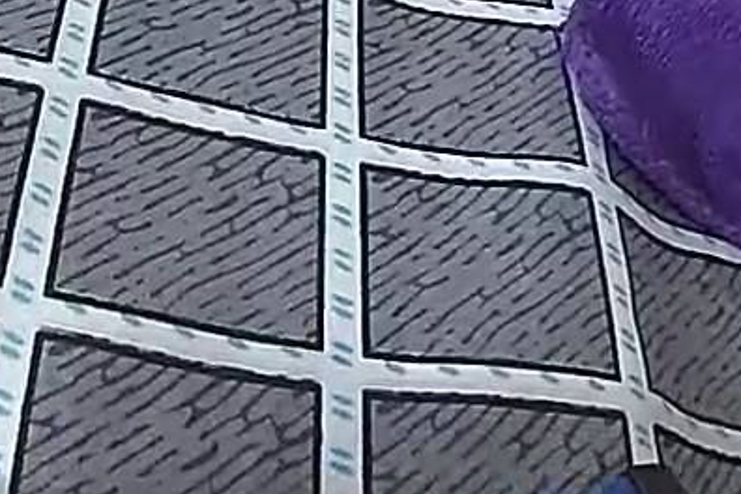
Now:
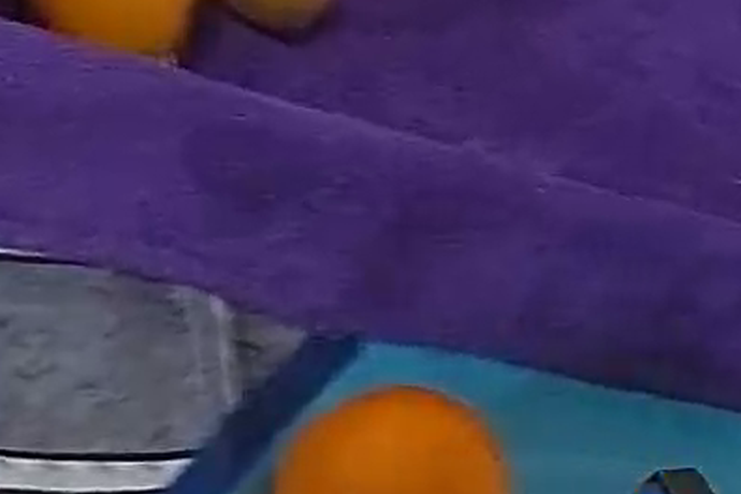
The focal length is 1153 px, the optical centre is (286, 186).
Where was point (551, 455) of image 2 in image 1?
out of view
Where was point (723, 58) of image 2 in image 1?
out of view
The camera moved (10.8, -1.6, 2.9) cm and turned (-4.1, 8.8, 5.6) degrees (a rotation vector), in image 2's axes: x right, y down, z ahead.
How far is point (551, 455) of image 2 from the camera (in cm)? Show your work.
Same point in image 1: out of view, so can't triangulate
Depth by eye ≈ 18.9 cm
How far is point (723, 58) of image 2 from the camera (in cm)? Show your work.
Same point in image 1: out of view, so can't triangulate
Depth by eye ≈ 27.9 cm
